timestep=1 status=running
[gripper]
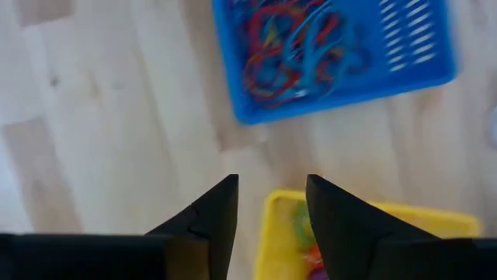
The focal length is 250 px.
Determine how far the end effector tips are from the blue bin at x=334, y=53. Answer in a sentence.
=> The gap between the jaw tips and the blue bin at x=334, y=53 is about 152 millimetres.
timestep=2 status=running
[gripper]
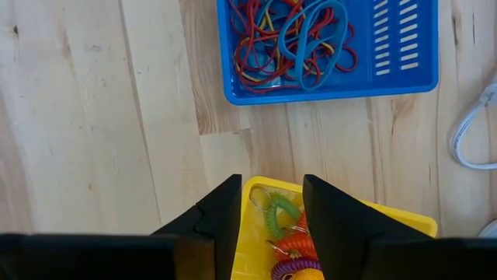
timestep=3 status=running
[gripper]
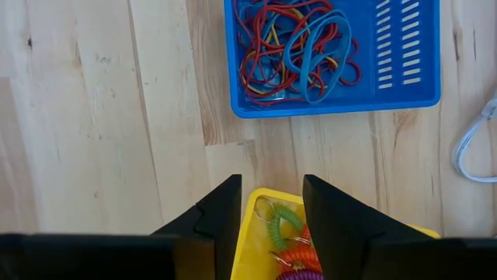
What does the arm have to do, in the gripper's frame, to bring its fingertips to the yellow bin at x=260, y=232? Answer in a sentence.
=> Using the gripper's own axes, the move from the fingertips to the yellow bin at x=260, y=232 is 1 millimetre left, 101 millimetres down and 87 millimetres forward.
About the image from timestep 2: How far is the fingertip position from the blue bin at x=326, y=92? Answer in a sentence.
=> Distance from the claw tips to the blue bin at x=326, y=92 is estimated at 91 millimetres.
